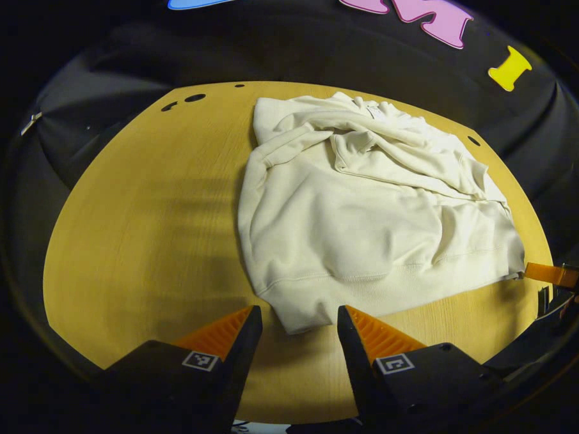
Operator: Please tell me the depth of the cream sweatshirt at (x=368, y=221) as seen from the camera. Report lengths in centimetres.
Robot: 19 centimetres, roughly.
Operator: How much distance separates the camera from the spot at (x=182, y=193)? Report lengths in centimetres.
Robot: Looks like 22 centimetres.
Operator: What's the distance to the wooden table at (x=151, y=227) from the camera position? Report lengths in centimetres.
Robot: I'd estimate 20 centimetres.
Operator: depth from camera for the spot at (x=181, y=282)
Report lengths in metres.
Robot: 0.16 metres or so.
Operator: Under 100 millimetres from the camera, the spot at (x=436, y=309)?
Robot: No
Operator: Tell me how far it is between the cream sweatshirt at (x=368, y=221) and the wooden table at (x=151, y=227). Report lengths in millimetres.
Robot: Somewhere around 237 millimetres.
